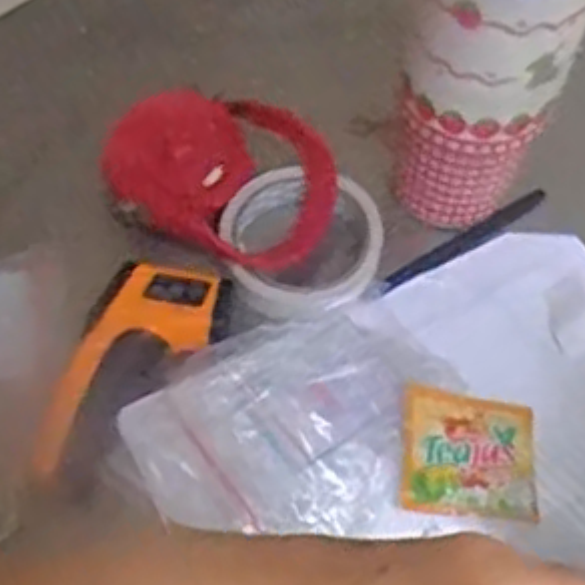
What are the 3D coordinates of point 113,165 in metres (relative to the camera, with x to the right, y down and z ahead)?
(-0.111, -0.079, 0.719)

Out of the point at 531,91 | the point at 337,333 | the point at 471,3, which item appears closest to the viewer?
the point at 471,3

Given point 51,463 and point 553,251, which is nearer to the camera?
point 51,463

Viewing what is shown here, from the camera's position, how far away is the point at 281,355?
2.163ft

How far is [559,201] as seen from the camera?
109.3 centimetres

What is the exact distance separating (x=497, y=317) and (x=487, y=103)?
145 mm

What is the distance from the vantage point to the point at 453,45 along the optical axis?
1.885 ft

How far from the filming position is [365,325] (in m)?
0.678

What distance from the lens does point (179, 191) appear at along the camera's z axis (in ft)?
2.311

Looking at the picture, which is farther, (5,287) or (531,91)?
(5,287)

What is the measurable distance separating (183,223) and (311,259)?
0.266ft

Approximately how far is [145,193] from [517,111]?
0.737 feet

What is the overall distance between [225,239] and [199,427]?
124 millimetres

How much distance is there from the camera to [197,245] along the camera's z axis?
70.5 centimetres

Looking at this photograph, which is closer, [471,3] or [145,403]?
[471,3]

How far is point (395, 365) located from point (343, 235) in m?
0.095

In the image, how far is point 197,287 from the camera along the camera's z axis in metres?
0.666

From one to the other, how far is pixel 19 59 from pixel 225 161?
199 mm

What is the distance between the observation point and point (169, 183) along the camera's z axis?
2.306 ft

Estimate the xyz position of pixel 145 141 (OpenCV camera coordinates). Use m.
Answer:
(-0.090, -0.093, 0.713)

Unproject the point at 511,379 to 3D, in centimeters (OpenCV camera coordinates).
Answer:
(12.3, 4.9, 67.3)

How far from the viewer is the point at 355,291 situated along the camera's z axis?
69.2cm

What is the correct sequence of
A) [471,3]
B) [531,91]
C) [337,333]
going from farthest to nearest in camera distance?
[337,333] > [531,91] > [471,3]
